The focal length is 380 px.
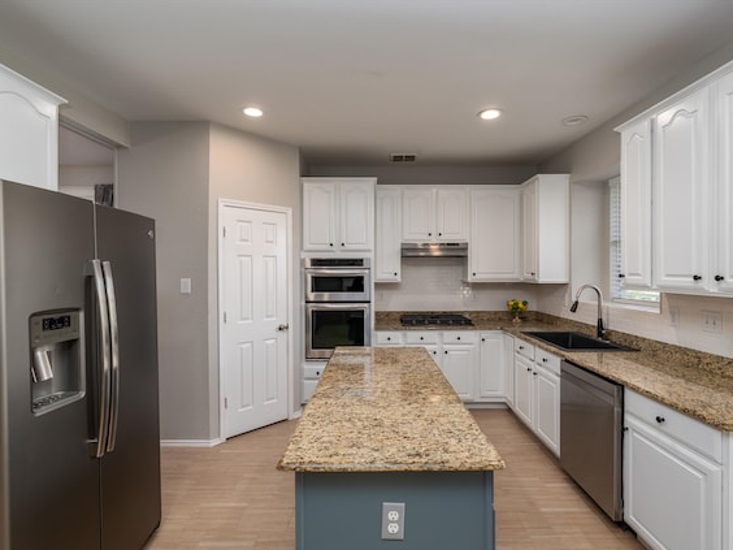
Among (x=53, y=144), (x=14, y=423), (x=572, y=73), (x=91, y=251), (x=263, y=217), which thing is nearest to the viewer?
(x=14, y=423)

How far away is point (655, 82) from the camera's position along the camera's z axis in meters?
2.38

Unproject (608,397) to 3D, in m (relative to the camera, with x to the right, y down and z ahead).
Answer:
(1.32, 0.66, 2.04)

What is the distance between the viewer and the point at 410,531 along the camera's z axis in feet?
3.85

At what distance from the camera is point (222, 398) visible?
3.23m

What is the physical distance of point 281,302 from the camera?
12.0ft

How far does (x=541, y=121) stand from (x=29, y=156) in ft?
10.8

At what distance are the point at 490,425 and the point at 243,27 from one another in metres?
3.55

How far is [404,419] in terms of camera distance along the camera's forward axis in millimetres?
1399

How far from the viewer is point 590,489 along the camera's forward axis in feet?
7.39

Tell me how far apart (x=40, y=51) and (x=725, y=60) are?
12.2ft

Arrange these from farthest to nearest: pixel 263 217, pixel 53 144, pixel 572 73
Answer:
1. pixel 263 217
2. pixel 572 73
3. pixel 53 144

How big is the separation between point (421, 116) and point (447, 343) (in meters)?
2.16

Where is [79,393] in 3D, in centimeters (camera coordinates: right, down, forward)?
(-111, 46, 152)

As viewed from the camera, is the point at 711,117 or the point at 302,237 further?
the point at 302,237

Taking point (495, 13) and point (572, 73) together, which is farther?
point (572, 73)

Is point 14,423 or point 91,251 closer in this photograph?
point 14,423

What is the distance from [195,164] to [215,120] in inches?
15.4

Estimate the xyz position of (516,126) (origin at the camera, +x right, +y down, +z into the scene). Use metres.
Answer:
(1.27, -1.25, 3.18)

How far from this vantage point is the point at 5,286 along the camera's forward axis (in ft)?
4.10

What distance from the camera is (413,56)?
6.96ft

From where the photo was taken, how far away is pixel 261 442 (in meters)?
3.23

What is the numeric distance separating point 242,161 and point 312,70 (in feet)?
4.38
